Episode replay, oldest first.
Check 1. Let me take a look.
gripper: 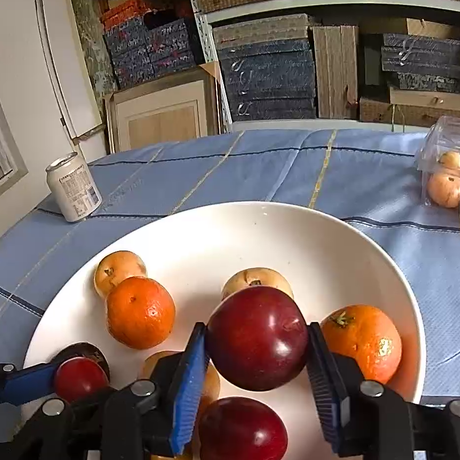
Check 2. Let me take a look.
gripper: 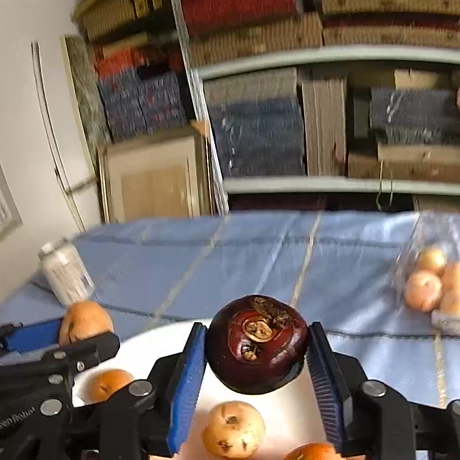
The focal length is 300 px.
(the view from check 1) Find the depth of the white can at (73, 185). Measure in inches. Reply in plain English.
Roughly 13.9 inches from the viewpoint.
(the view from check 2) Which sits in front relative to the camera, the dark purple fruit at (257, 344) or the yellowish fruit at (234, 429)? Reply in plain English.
Looks like the dark purple fruit.
